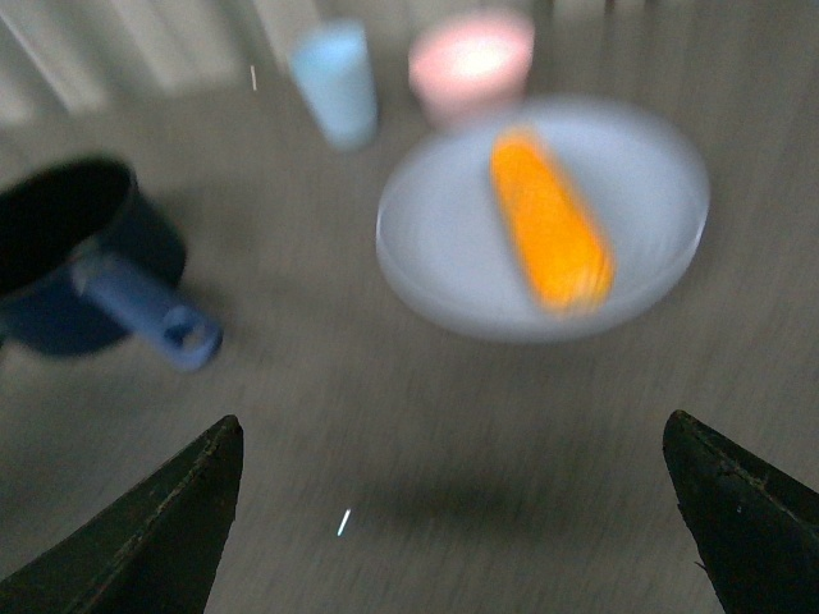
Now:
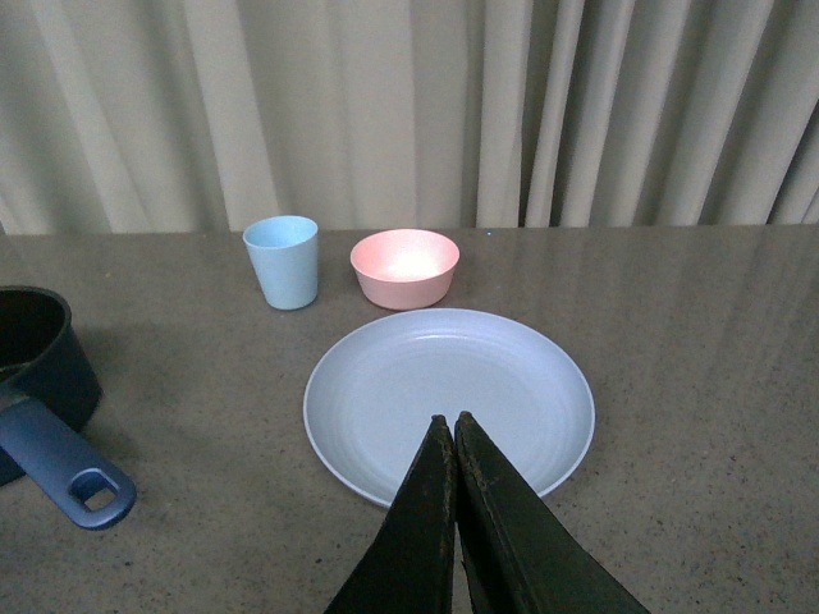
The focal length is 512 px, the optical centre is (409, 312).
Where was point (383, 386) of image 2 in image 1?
[459, 202]
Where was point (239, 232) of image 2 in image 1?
[284, 56]
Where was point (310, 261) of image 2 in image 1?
[363, 75]
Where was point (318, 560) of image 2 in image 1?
[412, 374]
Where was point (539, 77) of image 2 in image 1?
out of view
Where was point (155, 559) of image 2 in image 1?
[264, 387]
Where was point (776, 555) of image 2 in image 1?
out of view
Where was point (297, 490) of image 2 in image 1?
[384, 315]
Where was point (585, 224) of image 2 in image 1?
out of view
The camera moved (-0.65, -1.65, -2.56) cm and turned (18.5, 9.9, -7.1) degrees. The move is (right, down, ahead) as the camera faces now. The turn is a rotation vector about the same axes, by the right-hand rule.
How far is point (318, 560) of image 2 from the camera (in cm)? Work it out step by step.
In image 1: (412, 374)
Lens distortion: small
Corrected for the turn = (412, 374) rotated by (-18.5, -9.9, 7.1) degrees = (298, 552)
Disparity in x = 298 - 318 = -20 px
Pixels from centre = 298 - 409 = -111 px
Depth = (focal length * move right - pixels from centre * move ahead) / disparity = (512 * (-0.65) - (-111) * (-2.56)) / (-20) = (-332.8 - 284.16) / (-20) = -616.96 / (-20) = 30.8 cm
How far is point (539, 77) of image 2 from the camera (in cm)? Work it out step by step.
In image 1: out of view, so can't triangulate
Estimated depth ~ 61.0 cm
